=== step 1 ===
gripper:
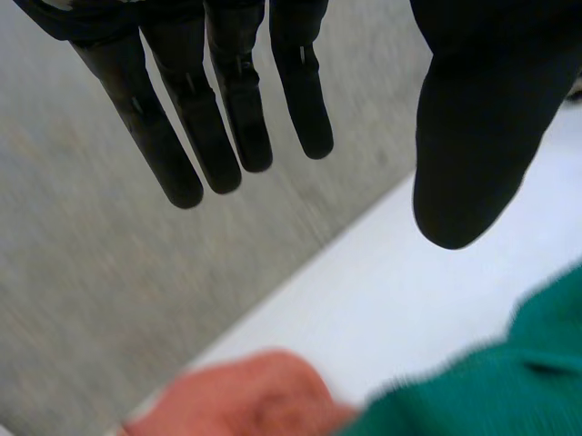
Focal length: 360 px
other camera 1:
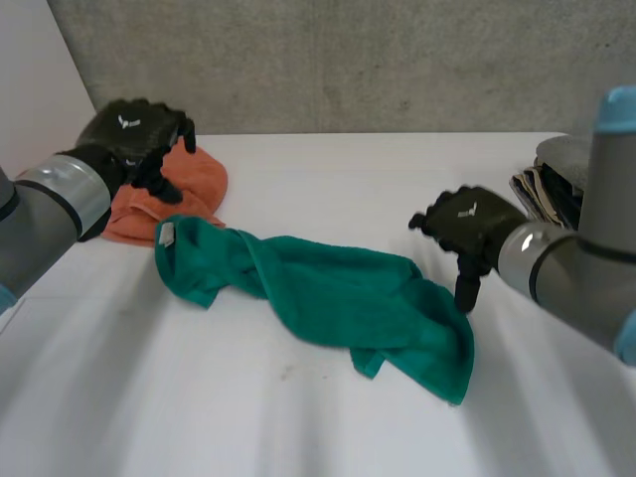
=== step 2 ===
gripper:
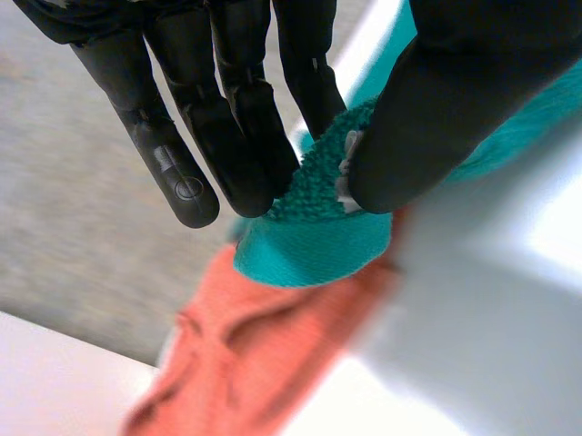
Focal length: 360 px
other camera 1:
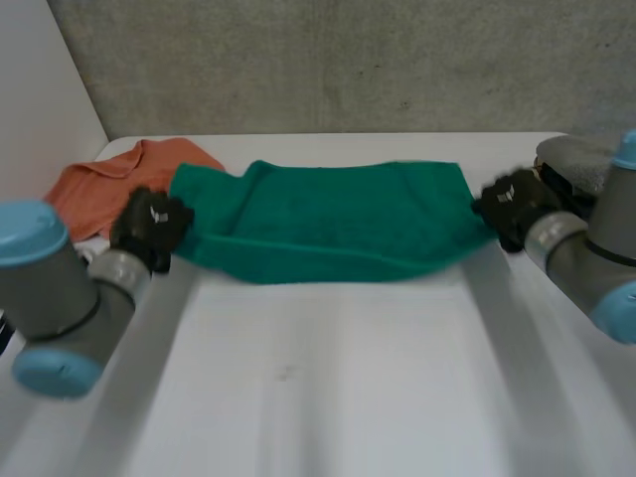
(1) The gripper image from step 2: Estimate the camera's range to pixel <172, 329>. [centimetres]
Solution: 62 centimeters
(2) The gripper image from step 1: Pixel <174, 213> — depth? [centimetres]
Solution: 51 centimeters
